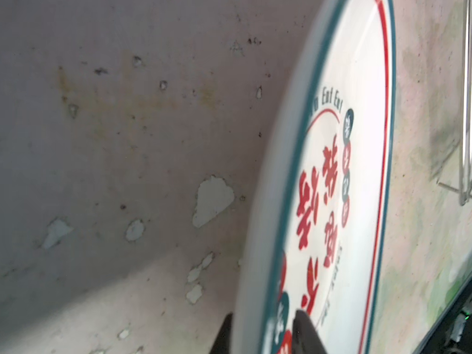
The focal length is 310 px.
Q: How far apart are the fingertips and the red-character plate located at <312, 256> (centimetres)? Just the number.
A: 5.3
